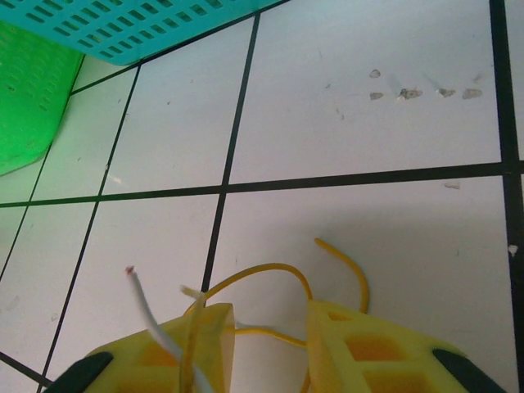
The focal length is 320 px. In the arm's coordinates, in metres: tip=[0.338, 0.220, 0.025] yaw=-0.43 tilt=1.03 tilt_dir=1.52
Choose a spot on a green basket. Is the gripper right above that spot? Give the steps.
Green basket: at (38, 69)
Where the gripper would land: (293, 323)
Error right in the picture ≈ -0.182 m
Error up in the picture ≈ 0.187 m
Picture right, in the arm's axes = (cos(yaw), sin(yaw)) = (cos(-0.43), sin(-0.43)) = (0.909, -0.417)
Picture up, in the arm's axes = (-sin(yaw), cos(yaw)) = (0.417, 0.909)
Move = error right · picture right + error up · picture up = -0.182 · (0.909, -0.417) + 0.187 · (0.417, 0.909) = (-0.087, 0.246) m
New position = tip + move = (0.338, 0.220) + (-0.087, 0.246) = (0.251, 0.466) m
Distance to move = √((-0.087)² + 0.246²) = 0.261 m
Lined up (within 0.02 m)? 0.261 ≥ 0.02, so no
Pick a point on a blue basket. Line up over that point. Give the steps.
Blue basket: at (120, 32)
Where the gripper would land: (293, 323)
Error right in the picture ≈ -0.082 m
Error up in the picture ≈ 0.159 m
Picture right, in the arm's axes = (cos(yaw), sin(yaw)) = (cos(-0.43), sin(-0.43)) = (0.909, -0.417)
Picture up, in the arm's axes = (-sin(yaw), cos(yaw)) = (0.417, 0.909)
Move = error right · picture right + error up · picture up = -0.082 · (0.909, -0.417) + 0.159 · (0.417, 0.909) = (-0.008, 0.179) m
New position = tip + move = (0.338, 0.220) + (-0.008, 0.179) = (0.330, 0.399) m
Distance to move = √((-0.008)² + 0.179²) = 0.179 m
Lined up before moving (within 0.02 m)? 0.179 ≥ 0.02, so no
